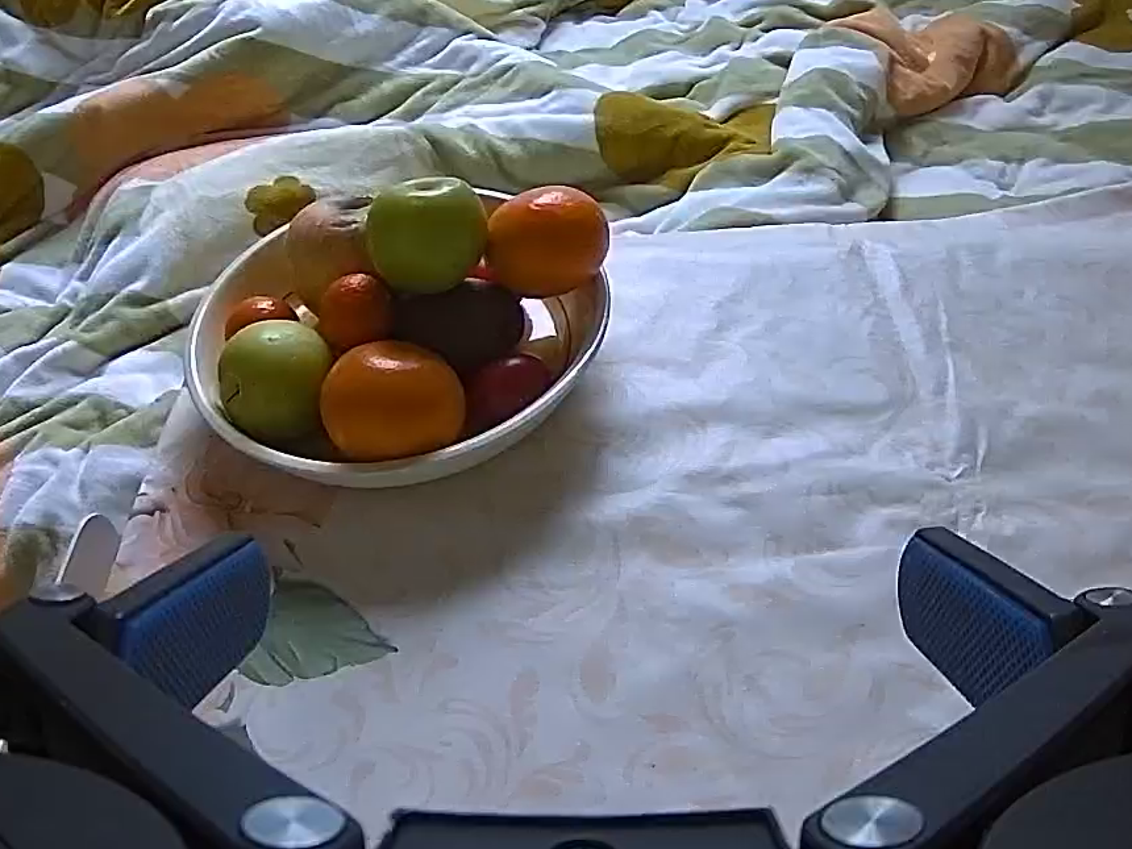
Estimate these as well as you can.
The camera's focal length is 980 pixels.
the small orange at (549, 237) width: 52 mm
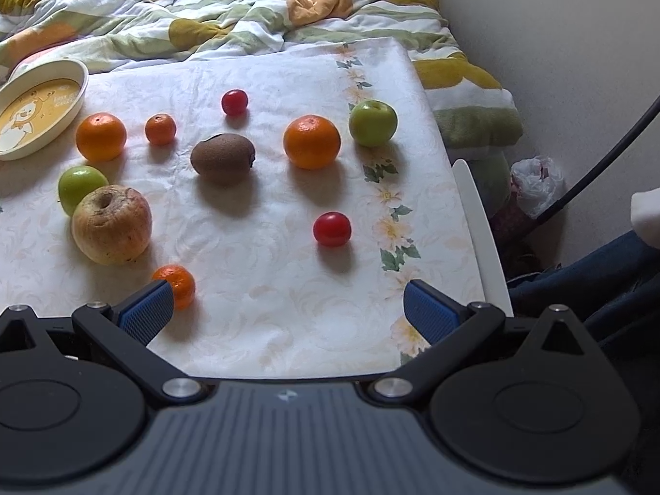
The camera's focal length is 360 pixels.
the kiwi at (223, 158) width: 59 mm
